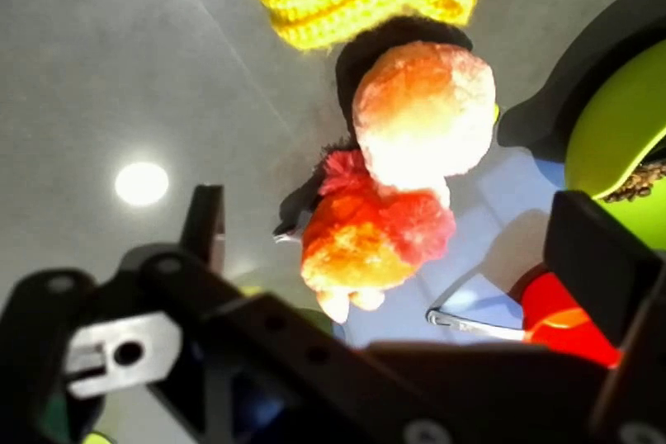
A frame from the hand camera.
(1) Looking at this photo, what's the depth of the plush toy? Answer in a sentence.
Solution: The distance between the lens and the plush toy is 14.4 in.
